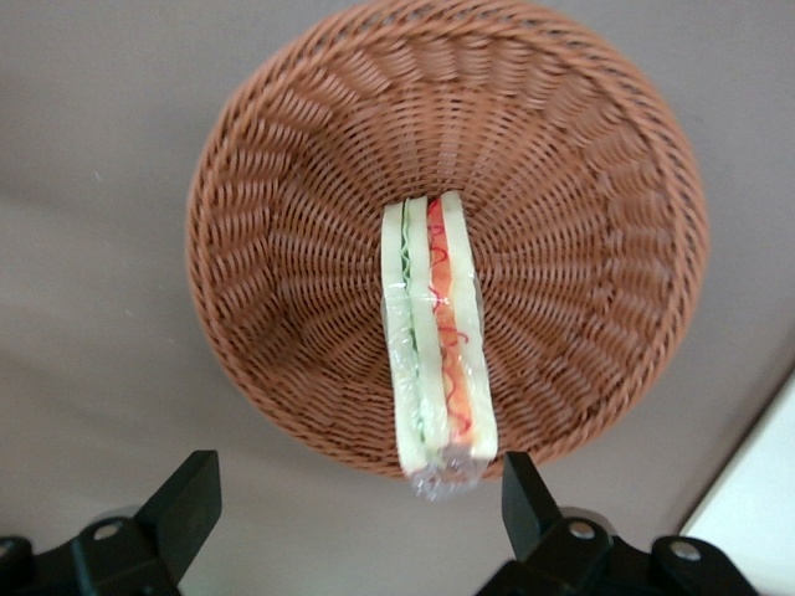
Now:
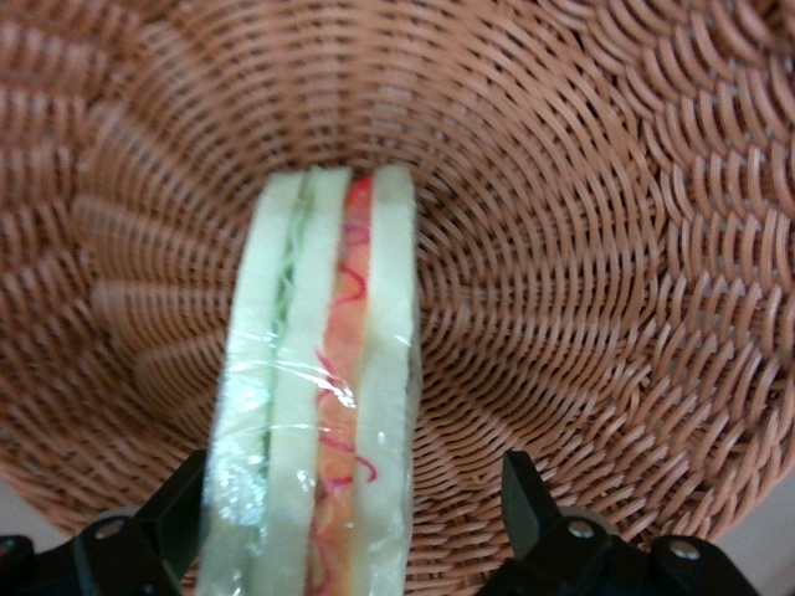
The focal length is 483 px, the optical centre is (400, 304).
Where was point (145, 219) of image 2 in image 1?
[313, 240]
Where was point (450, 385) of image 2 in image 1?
[495, 314]
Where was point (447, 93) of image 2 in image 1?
[475, 151]
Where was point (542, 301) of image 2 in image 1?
[542, 255]
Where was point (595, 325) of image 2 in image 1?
[575, 266]
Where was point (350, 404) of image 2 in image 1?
[450, 308]
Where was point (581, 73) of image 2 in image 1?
[544, 130]
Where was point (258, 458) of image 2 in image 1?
[411, 341]
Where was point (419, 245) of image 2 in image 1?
[468, 233]
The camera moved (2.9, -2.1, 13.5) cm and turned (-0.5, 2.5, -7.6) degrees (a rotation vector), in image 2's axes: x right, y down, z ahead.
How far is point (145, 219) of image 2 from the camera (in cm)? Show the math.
In image 1: (313, 240)
Lens distortion: small
With the camera's turn undone = (313, 240) rotated by (0.5, -2.5, 7.6) degrees = (301, 223)
Parallax in x = 301 - 145 = 156 px
Pixels from centre = 301 - 400 = -99 px
Depth = (focal length * move right - pixels from centre * move ahead) / parallax = (483 * 2.9 - (-99) * 13.5) / 156 = (1400.7 - (-1336.5)) / 156 = 2737.2 / 156 = 17.5 cm
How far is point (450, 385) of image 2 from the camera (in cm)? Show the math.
In image 1: (495, 314)
Lens distortion: small
With the camera's turn undone = (495, 314) rotated by (0.5, -2.5, 7.6) degrees = (471, 321)
Parallax in y = 321 - 385 = -64 px
Pixels from centre = 321 - 304 = 17 px
Depth = (focal length * move down - pixels from centre * move ahead) / parallax = (483 * (-2.1) - 17 * 13.5) / (-64) = (-1014.3 - 229.5) / (-64) = -1243.8 / (-64) = 19.4 cm
